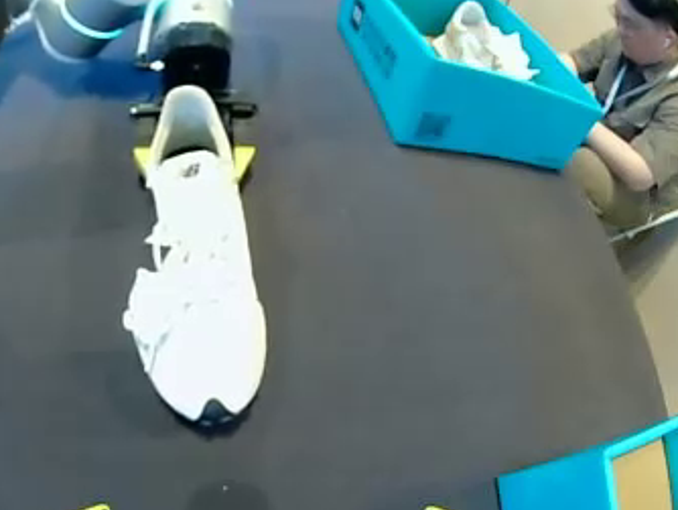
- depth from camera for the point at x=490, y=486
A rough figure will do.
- Roughly 33 cm.
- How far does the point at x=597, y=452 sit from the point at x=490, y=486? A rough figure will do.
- Roughly 13 cm.
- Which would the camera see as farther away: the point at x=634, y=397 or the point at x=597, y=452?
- The point at x=634, y=397.
